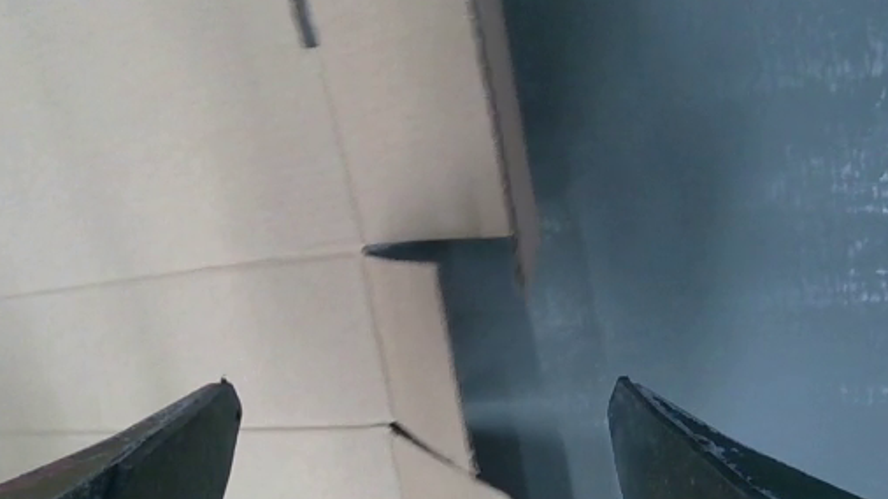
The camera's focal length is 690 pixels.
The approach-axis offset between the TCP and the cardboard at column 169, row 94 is 12 centimetres.
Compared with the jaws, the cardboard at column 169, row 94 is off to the left.
